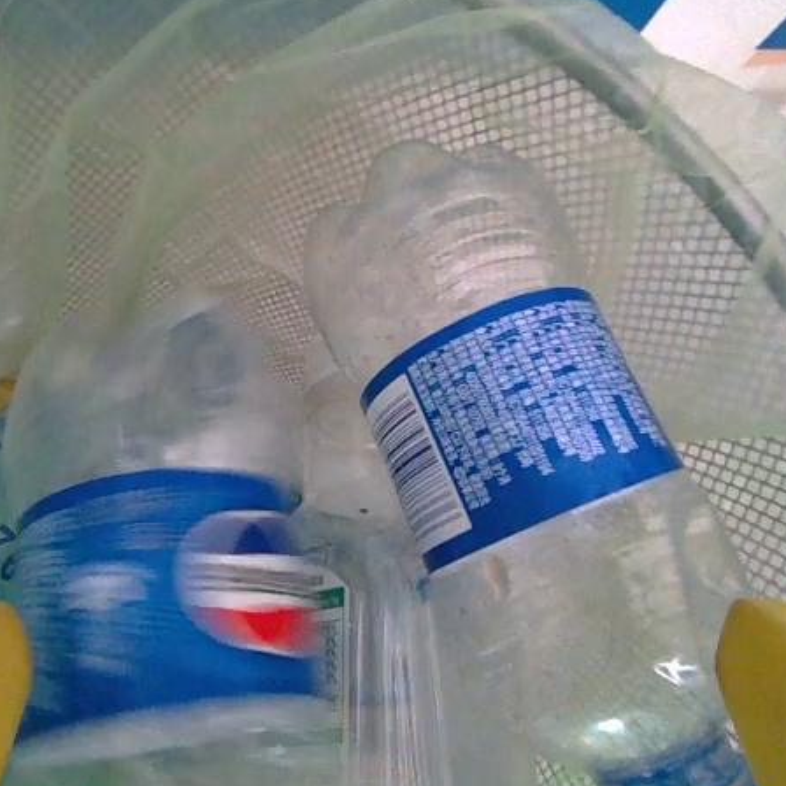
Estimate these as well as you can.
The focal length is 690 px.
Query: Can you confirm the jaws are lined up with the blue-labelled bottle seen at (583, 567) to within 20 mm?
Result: No.
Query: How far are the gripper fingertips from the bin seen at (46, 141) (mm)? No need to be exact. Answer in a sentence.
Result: The gap is 143 mm.
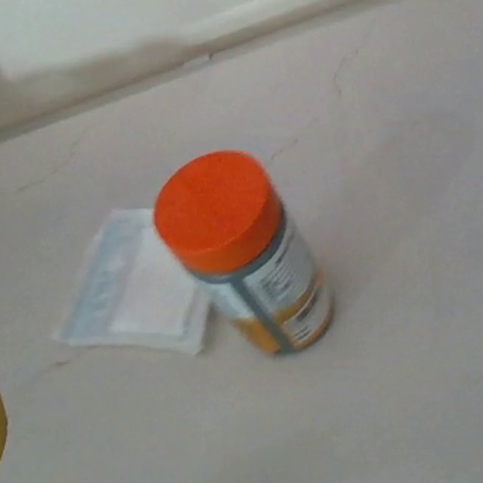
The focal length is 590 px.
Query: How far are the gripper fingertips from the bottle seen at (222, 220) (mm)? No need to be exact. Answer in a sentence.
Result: The gap is 141 mm.
